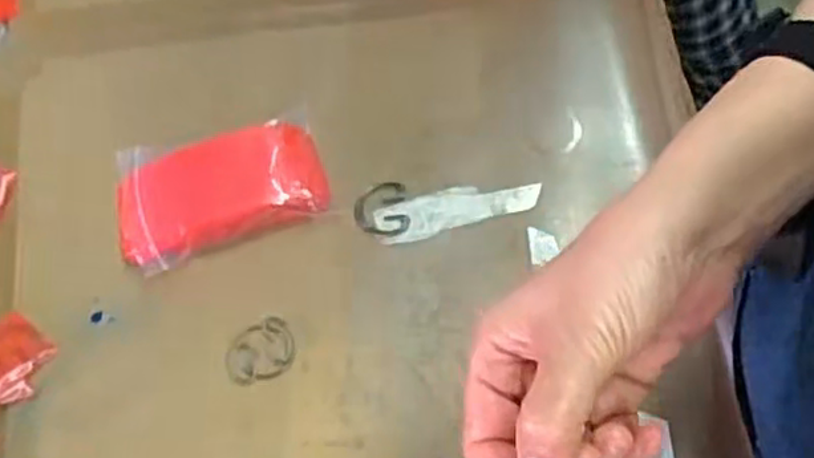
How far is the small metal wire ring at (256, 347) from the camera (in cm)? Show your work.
Edges: (226, 351), (296, 351)
Actual size ≈ 4.2 cm
Size in pixels = 296 − 226 = 70 px
Focal length ≈ 830 px
Distance from the camera = focal length × actual size ÷ size in pixels = 830 × 4.2 ÷ 70 = 49.8 cm
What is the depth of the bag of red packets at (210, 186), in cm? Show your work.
Edges: (117, 228), (320, 157)
Actual size ≈ 13.6 cm
Size in pixels = √((320 − 117)² + (228 − 157)²) = 215 px
Distance from the camera = focal length × actual size ÷ size in pixels = 830 × 13.6 ÷ 215 = 52.5 cm
